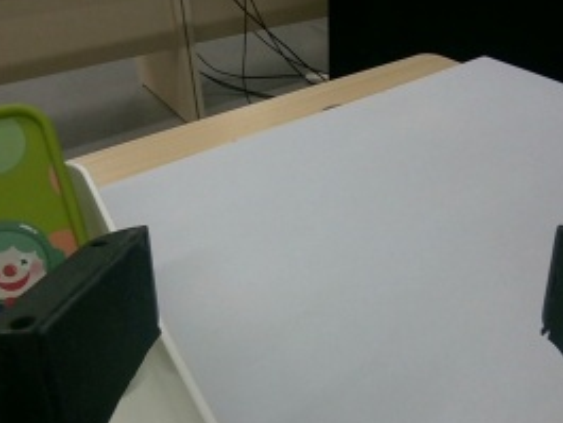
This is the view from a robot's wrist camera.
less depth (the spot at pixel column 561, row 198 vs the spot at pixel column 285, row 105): the spot at pixel column 561, row 198
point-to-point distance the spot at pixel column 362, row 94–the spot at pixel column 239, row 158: 22.8 cm
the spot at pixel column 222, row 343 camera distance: 27.2 cm
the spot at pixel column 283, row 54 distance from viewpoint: 229.8 cm
